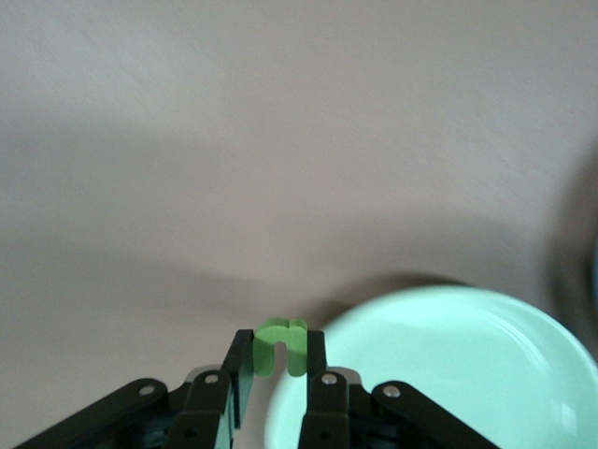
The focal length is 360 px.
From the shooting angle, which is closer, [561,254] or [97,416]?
[97,416]

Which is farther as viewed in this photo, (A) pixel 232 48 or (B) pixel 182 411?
(A) pixel 232 48

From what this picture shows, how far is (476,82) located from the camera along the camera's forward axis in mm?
197

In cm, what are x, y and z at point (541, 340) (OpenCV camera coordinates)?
(13.9, 6.5, 20.8)

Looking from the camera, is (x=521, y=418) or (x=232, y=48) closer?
(x=232, y=48)

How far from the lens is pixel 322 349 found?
143 mm

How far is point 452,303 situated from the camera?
209mm

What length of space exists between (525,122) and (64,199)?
268mm

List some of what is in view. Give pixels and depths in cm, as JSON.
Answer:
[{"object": "green letter", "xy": [281, 334], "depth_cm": 14.7}]

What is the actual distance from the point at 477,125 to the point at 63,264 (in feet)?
0.841

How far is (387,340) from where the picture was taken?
219 millimetres

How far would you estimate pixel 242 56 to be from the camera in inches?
7.64

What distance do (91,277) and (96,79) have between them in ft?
0.377

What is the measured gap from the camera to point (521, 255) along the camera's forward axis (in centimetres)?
21.6

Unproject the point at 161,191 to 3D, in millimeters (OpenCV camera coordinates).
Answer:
(-81, -21, 209)

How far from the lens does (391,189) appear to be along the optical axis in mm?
208

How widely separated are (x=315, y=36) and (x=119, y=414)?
0.189 metres

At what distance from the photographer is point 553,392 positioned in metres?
0.218
